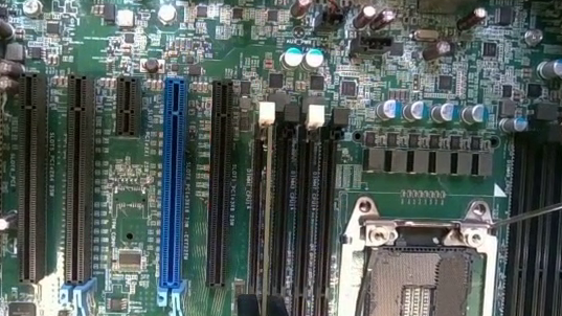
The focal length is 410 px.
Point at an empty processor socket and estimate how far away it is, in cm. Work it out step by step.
Location: (420, 288)
Edges: (340, 279), (494, 287)
Size in the image = √((494 - 340)² + (287 - 279)²) = 154 px
Real size ≈ 7.6 cm
Distance = focal length · real size / size in the image = 410 · 7.6 / 154 = 20.2 cm
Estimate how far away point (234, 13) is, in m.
0.184
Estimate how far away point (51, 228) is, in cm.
18.3
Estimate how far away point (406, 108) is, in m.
0.187
